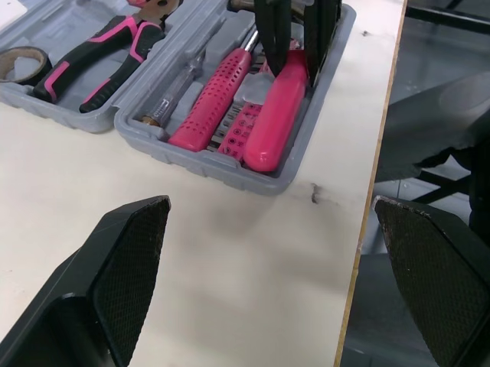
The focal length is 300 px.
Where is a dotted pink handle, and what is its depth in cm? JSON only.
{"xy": [193, 135], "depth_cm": 19.2}
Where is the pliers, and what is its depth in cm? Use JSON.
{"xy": [142, 28], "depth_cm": 24.3}
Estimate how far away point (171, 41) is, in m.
0.24
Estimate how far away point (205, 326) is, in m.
0.15
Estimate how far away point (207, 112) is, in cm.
20.2
